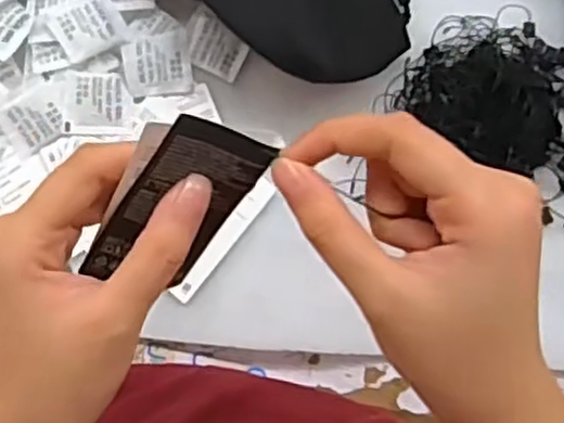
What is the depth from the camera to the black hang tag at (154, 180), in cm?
28.4
